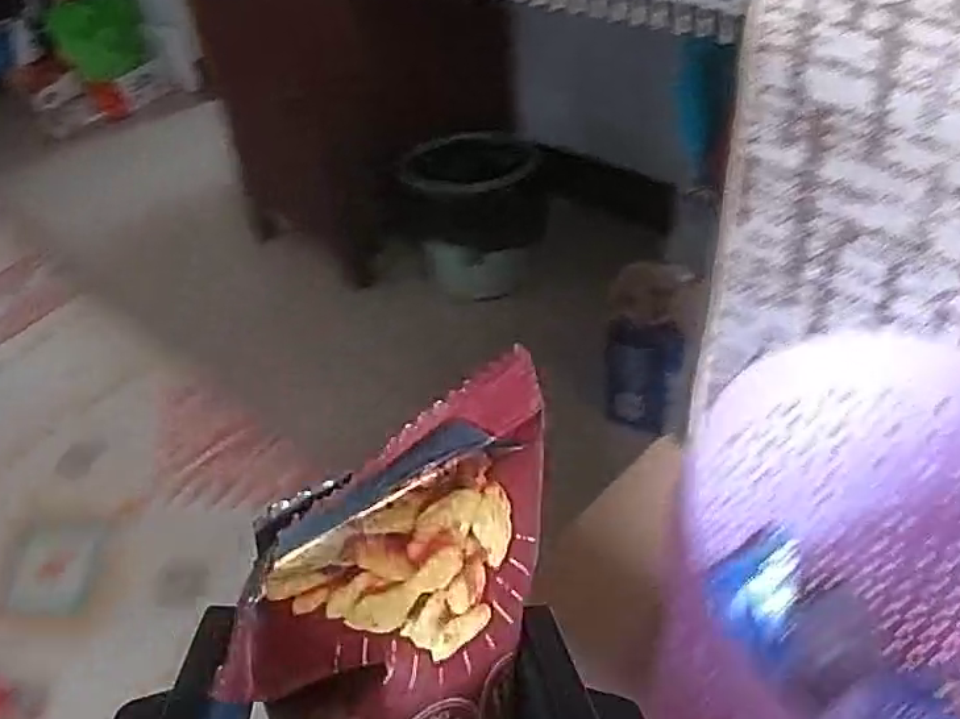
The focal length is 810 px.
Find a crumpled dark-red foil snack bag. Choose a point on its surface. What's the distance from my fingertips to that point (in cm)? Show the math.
Where the fingertips would meet: pixel (379, 630), depth ≈ 13.1 cm
Crumpled dark-red foil snack bag: pixel (407, 674), depth ≈ 9.6 cm
Ahead = object depth - fingertip depth = 9.6 - 13.1 = -3.5 cm
Right of the fingertips ≈ 0.3 cm
Down from the fingertips ≈ -0.3 cm
Straight-line distance = sqrt(ahead^2 + right^2 + down^2) = sqrt((-3.5)^2 + 0.3^2 + (-0.3)^2) = 3.5 cm
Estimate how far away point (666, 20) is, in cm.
78.9
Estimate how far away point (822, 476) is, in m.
0.332
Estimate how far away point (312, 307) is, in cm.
167.4
